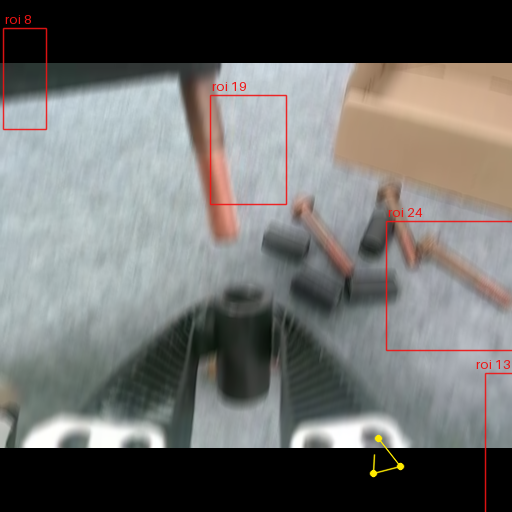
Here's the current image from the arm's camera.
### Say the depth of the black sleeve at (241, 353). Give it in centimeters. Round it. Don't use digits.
twelve centimetres

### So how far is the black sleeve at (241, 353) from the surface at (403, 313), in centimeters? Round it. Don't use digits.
eighteen centimetres

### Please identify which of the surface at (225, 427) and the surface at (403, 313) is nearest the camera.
the surface at (225, 427)

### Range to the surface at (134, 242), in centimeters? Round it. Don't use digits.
thirty centimetres

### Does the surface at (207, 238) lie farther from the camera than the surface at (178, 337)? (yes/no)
yes

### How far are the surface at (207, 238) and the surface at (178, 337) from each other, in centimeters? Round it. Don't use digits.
nineteen centimetres

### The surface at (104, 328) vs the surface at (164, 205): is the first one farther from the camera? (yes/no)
no

